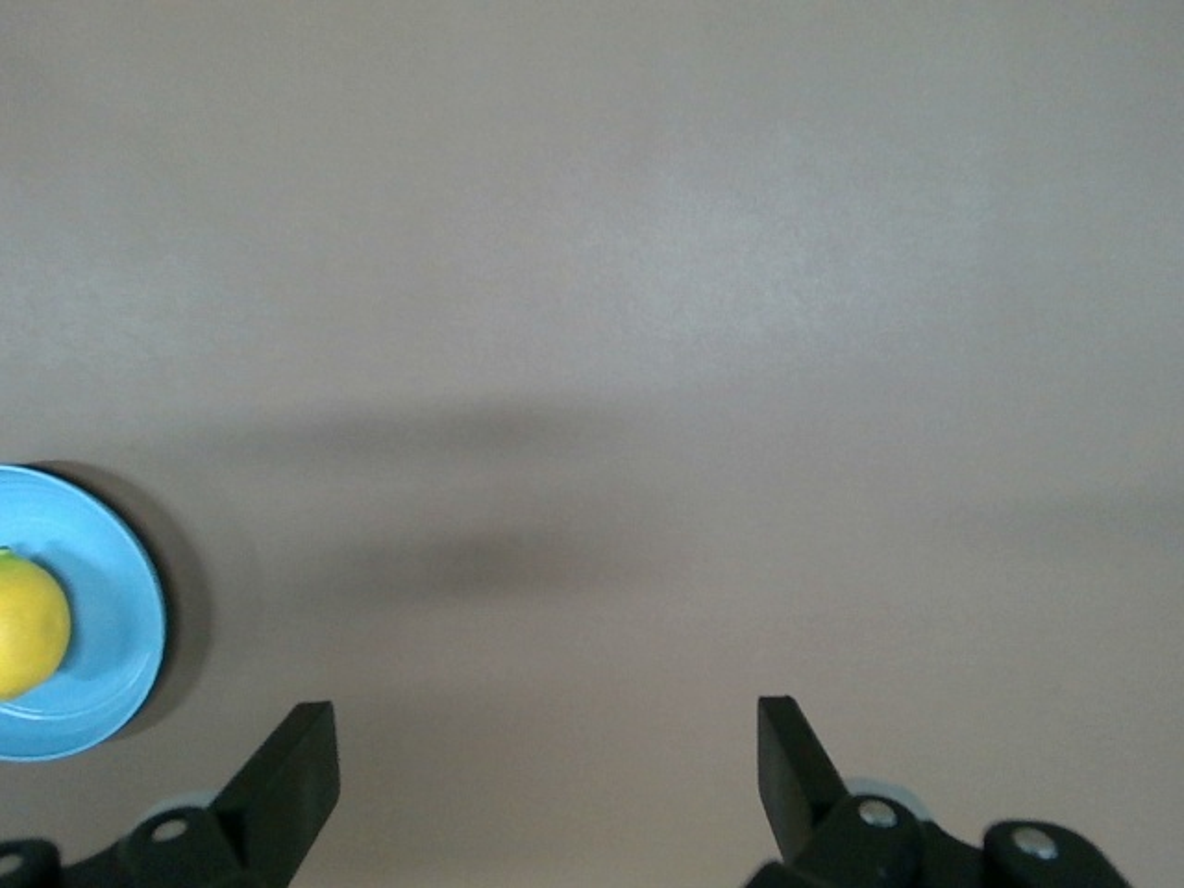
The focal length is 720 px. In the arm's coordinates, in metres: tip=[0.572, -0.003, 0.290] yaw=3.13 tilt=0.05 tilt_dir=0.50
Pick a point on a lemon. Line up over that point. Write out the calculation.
Lemon: pixel (34, 611)
Spot straight below the gripper: (594, 476)
Offset right in the picture ≈ -0.340 m
Offset up in the picture ≈ -0.074 m
Picture right, in the arm's axes = (cos(yaw), sin(yaw)) = (cos(3.13), sin(3.13)) = (-1.000, 0.012)
Picture up, in the arm's axes = (-sin(yaw), cos(yaw)) = (-0.012, -1.000)
Move = offset right * picture right + offset up * picture up = -0.340 * (-1.000, 0.012) + (-0.074) * (-0.012, -1.000) = (0.341, 0.070) m
Target = tip + move = (0.572, -0.003) + (0.341, 0.070) = (0.913, 0.067) m
Length of the move = sqrt(0.341^2 + 0.070^2) = 0.348 m
Lined up to begin with (within 0.02 m)? 0.348 >= 0.02, so no
